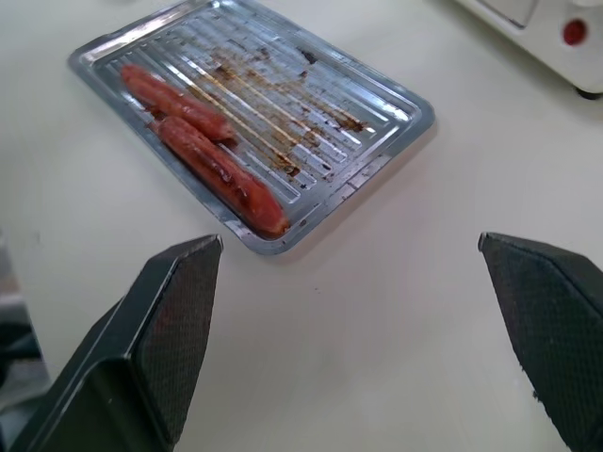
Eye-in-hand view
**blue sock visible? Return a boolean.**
false

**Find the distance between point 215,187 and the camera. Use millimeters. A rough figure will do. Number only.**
212

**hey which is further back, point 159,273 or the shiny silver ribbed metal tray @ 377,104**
shiny silver ribbed metal tray @ 377,104

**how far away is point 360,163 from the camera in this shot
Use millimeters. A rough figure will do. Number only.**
220

